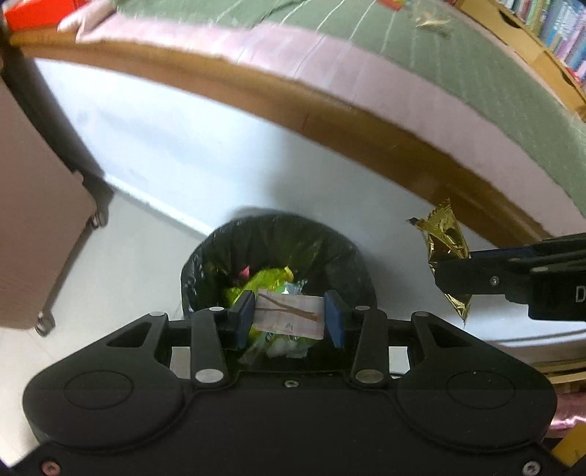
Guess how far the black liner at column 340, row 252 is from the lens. Around 0.430 meters
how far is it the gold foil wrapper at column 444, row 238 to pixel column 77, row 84 Around 0.542 meters
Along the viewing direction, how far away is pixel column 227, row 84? Around 0.196 meters
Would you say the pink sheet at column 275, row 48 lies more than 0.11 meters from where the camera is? Yes
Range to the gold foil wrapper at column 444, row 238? Around 0.137 meters
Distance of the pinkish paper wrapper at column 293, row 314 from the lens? Around 0.137 meters
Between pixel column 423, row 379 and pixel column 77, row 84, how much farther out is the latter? Around 0.251 meters
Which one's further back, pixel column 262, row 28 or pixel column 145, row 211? Pixel column 145, row 211
